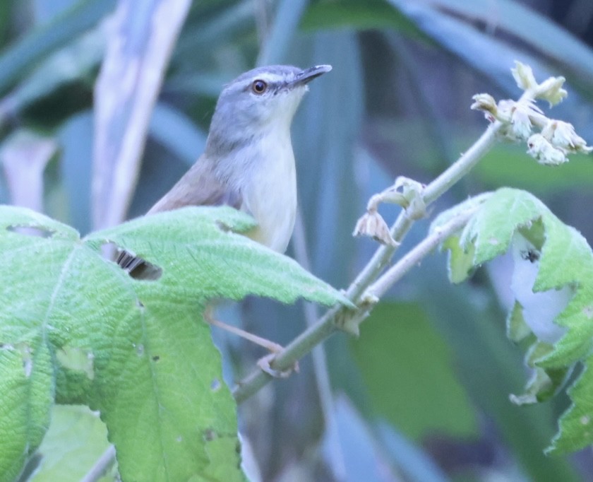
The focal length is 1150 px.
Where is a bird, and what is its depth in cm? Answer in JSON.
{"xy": [246, 169], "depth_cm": 28.0}
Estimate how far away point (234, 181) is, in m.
0.274
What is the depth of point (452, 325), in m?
0.333
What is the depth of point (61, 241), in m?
0.177
